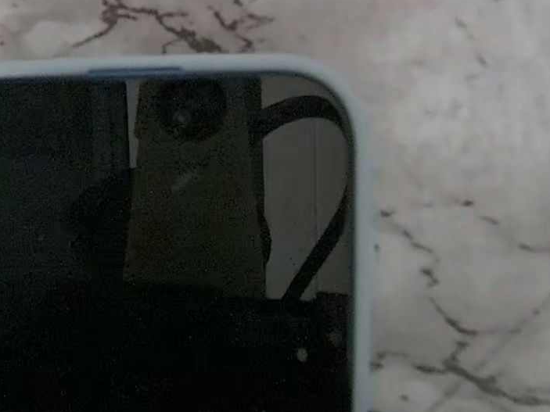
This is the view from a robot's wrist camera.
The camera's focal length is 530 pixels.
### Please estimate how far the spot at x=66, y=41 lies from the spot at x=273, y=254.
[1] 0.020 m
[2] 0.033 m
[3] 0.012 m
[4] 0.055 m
4

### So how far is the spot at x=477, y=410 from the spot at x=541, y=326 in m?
0.018 m.

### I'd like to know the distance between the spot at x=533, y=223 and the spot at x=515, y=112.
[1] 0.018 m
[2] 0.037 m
1

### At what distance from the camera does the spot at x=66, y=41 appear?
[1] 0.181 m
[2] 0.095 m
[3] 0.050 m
2

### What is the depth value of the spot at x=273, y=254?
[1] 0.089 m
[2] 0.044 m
1

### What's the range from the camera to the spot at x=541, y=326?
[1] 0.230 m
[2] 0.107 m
2

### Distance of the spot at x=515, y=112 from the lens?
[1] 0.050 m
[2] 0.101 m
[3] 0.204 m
2

